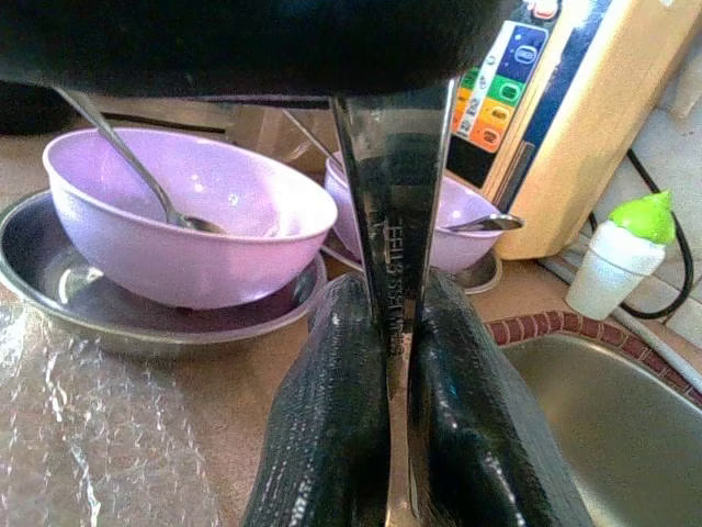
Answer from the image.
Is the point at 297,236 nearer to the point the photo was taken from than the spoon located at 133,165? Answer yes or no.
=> yes
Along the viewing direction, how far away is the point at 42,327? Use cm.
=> Roughly 19.5 centimetres.
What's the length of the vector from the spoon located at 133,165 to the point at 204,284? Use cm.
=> Estimated: 10.5 centimetres.
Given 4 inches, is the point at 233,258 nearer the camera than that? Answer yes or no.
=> no
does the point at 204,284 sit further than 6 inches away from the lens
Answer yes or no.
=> yes
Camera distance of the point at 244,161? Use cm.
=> I'd say 28.3 centimetres.
